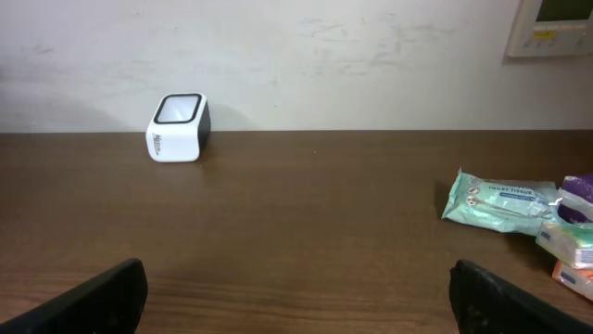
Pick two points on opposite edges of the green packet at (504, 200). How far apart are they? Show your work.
True span ~ 6.0 cm
Edge pixels: (500, 231), (507, 181)
Span in the image = sqrt((507 - 500)**2 + (231 - 181)**2) = 50 px
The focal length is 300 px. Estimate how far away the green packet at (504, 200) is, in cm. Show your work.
Depth = focal length * true span / span in the image = 300 * 6.0 / 50 = 36.0 cm
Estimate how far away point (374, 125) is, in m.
0.61
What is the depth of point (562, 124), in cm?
57.9
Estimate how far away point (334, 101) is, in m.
0.60
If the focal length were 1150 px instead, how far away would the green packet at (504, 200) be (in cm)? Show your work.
Depth = focal length * true span / span in the image = 1150 * 6.0 / 50 = 138.0 cm
